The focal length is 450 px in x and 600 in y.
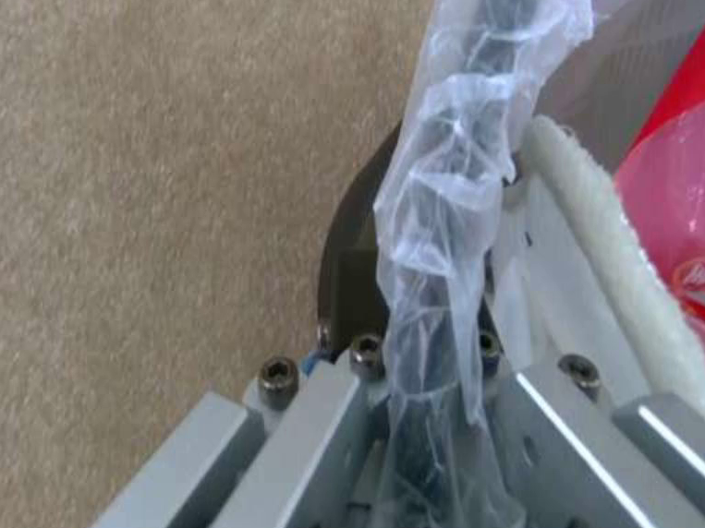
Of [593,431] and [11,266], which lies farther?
[11,266]

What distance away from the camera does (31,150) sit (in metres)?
0.353

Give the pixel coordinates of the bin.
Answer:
[445,313]

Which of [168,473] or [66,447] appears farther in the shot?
[66,447]

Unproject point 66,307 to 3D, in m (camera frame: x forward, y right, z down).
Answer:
(0.340, -0.218, 0.025)

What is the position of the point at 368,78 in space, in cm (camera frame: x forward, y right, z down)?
(43.4, 1.5, -13.6)

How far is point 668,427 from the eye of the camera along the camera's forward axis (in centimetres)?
7.8

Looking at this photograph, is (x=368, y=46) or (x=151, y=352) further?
(x=368, y=46)

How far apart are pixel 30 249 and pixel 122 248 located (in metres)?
0.065

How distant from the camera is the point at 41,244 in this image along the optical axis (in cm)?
34.3

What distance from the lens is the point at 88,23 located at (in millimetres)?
384

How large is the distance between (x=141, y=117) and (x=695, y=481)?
0.404 m

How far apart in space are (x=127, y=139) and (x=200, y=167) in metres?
0.062

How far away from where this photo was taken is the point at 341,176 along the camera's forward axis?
40.8 centimetres

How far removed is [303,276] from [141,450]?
0.158m

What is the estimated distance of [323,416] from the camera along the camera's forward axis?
0.269 feet

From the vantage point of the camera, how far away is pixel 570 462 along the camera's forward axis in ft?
0.252

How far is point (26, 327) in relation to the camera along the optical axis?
331mm
